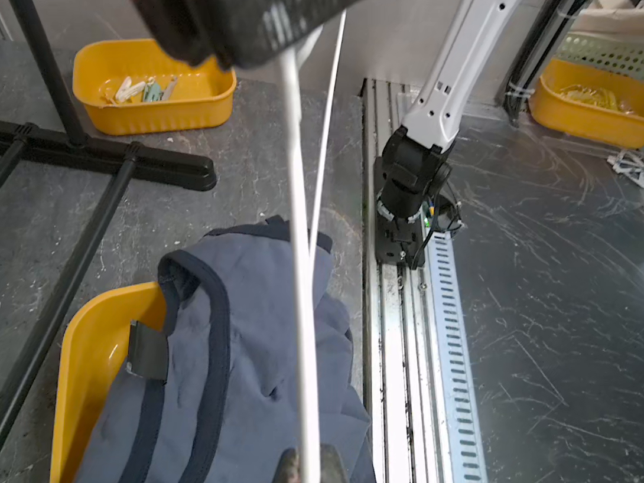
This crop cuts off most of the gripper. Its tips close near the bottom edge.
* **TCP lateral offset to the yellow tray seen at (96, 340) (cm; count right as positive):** -22.9
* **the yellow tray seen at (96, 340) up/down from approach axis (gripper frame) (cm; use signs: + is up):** -18.5
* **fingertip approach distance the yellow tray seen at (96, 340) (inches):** 10.9
